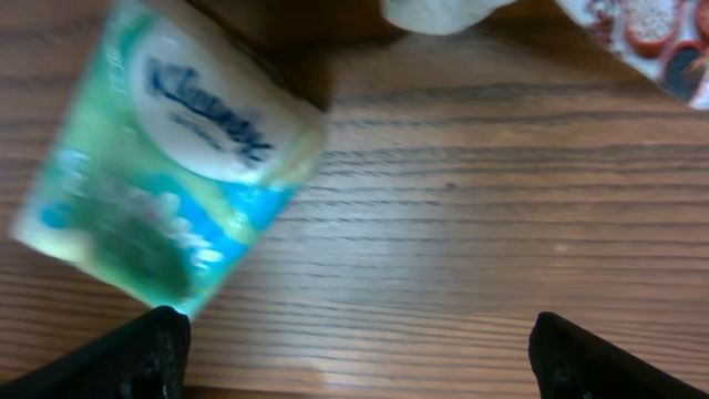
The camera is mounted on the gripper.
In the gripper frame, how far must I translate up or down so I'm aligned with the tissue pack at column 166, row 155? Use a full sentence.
In the eye-in-hand camera, the up/down gap between the gripper's aim and the tissue pack at column 166, row 155 is 1.8 in up.
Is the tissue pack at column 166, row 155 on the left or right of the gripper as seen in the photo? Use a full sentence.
To grasp the tissue pack at column 166, row 155, the jaws have to slide left.
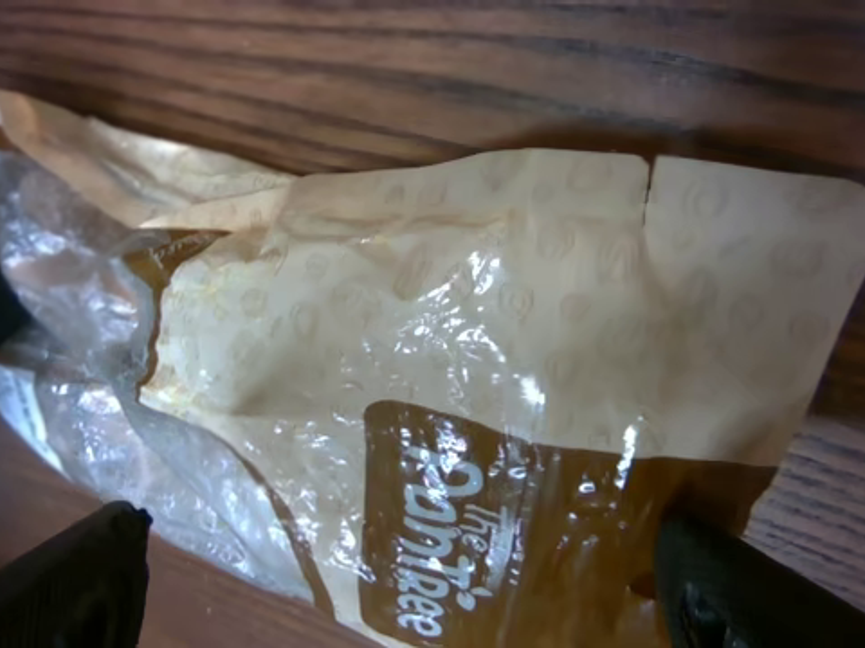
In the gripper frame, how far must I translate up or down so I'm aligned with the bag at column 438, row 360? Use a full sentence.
In the eye-in-hand camera, the up/down gap between the gripper's aim and the bag at column 438, row 360 is 1.0 in up.
